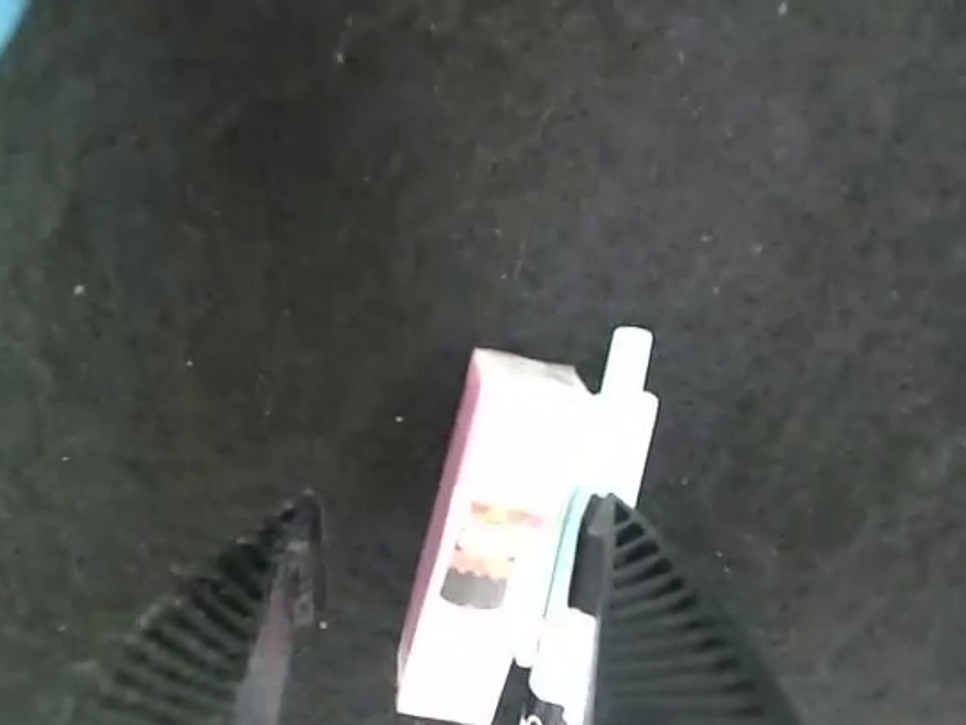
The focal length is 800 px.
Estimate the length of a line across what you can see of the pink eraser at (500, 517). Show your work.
Actual size ≈ 6.1 cm
Edges: (449, 719), (540, 363)
Size in the image = √((540 - 449)² + (719 - 363)²) = 367 px
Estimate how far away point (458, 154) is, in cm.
11.4
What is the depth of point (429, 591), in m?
0.12
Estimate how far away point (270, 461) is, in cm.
13.1
